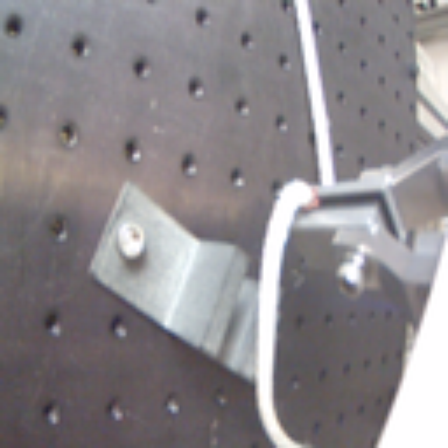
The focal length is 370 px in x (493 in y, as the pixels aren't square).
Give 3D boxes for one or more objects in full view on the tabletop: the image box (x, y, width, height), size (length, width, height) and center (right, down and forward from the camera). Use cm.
1. metal bracket: [91, 186, 165, 196]; [5.9, 2.9, 2.8]; [-1.3, 1.6, 12.8] cm

